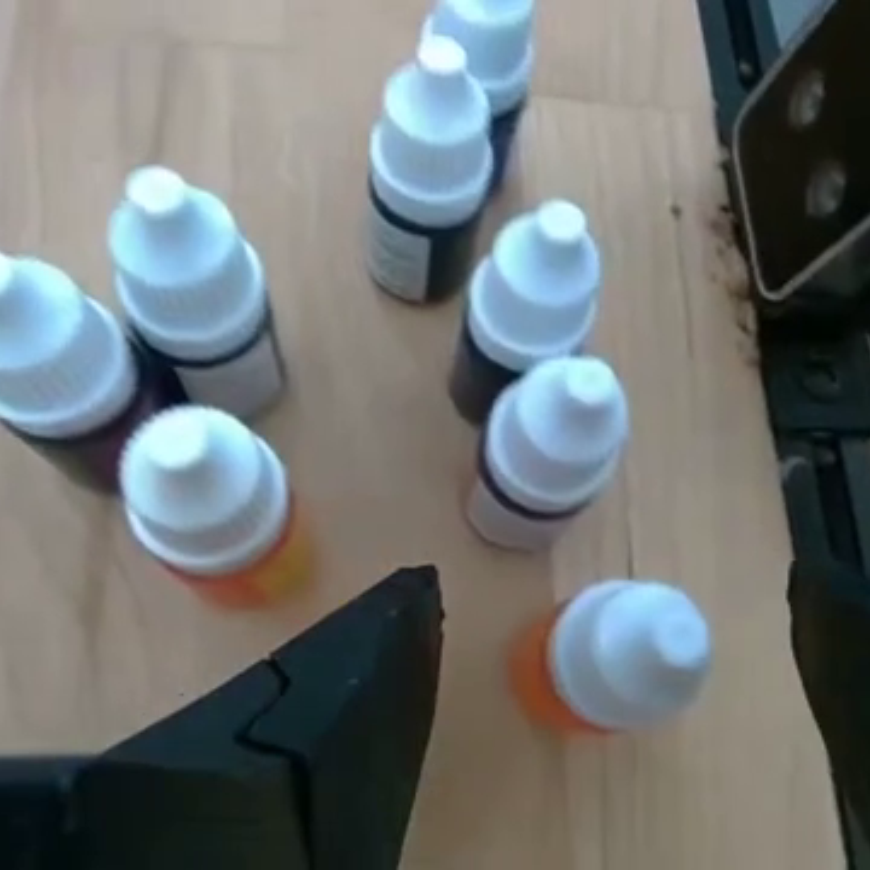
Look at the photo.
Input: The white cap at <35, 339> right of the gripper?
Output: No
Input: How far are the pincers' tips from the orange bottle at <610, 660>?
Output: 1.0 inches
